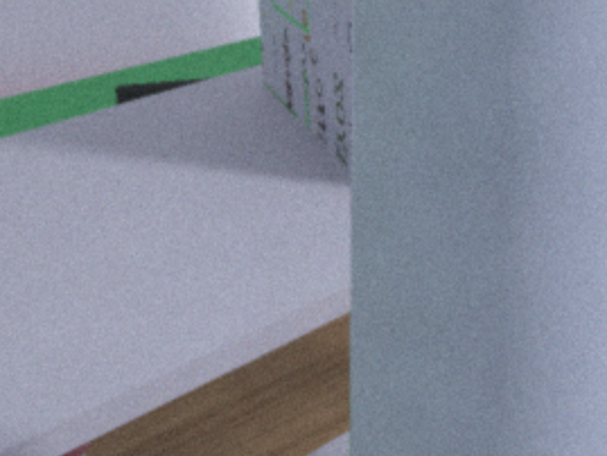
The picture puts pixel (113, 299) at a depth of 42.8 centimeters.
Pixel (531, 114) and pixel (113, 299) sit about 24.3 centimeters from each other.
The vector from pixel (414, 290) to pixel (508, 98) has a length of 3.5 centimeters.
Along the camera's viewing axis, pixel (531, 114) is 20.7 centimeters out.
Between pixel (53, 147) and pixel (414, 290), the one that comes first in depth is pixel (414, 290).
The camera depth at pixel (508, 98) is 20.7 centimeters.
The distance from the camera to pixel (357, 450) is 24.0 centimeters.
Looking through the camera, pixel (186, 283) is about 43.7 centimeters away.
